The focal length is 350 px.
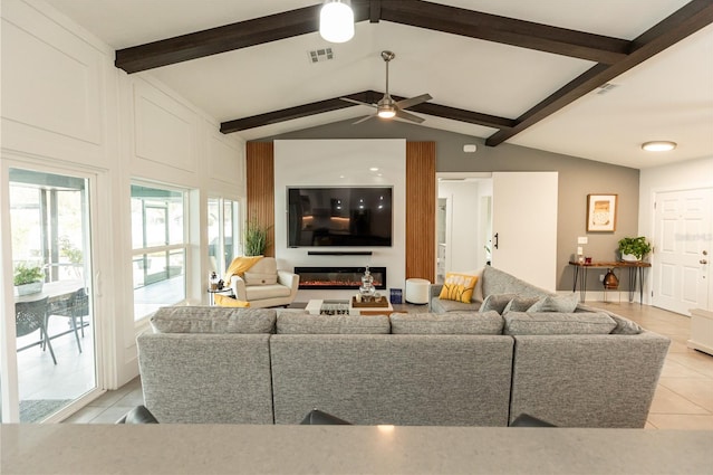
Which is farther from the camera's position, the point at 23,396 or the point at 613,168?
the point at 613,168

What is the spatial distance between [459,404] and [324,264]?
4328 mm

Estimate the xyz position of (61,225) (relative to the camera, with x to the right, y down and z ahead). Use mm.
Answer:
(-2201, -92, 2621)

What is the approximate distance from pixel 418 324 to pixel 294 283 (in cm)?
338

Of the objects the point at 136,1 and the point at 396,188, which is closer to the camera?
the point at 136,1

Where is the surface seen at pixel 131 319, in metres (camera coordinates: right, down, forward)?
(-2.08, 0.75, 3.23)

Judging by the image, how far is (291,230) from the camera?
20.0ft

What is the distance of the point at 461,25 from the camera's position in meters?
2.84

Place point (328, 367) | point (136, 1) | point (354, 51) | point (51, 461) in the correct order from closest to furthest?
point (51, 461) < point (328, 367) < point (136, 1) < point (354, 51)

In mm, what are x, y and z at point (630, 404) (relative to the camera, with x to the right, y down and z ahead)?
(1650, 999, 2102)

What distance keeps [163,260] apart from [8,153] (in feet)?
6.77

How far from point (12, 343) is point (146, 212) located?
177 cm

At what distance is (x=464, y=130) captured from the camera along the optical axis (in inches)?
239

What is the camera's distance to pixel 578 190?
6.21 meters

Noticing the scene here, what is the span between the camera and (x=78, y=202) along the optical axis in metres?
2.77

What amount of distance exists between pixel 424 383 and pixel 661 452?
4.80 feet

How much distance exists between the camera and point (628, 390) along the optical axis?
2.09 meters

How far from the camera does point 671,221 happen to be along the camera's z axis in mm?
5534

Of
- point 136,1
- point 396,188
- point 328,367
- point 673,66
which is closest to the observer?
point 328,367

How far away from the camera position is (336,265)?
20.4ft

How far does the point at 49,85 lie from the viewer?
2.38 meters

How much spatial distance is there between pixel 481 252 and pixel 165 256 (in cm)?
615
